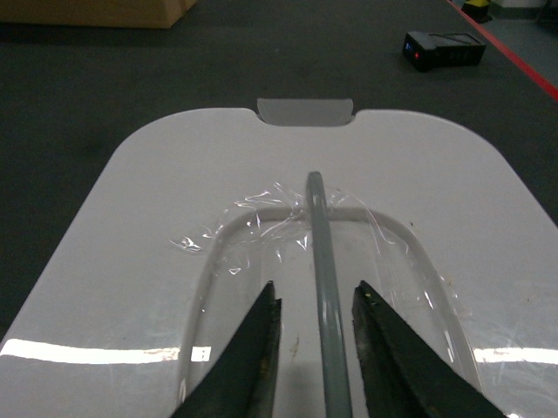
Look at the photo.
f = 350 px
far object the spot at pixel x=385, y=257 vs the spot at pixel x=240, y=163 - the spot at pixel x=240, y=163
far object the spot at pixel x=140, y=392 vs the grey handle seen at x=320, y=253 - the grey handle seen at x=320, y=253
far object the spot at pixel x=465, y=371 vs the spot at pixel x=255, y=367 - the spot at pixel x=465, y=371
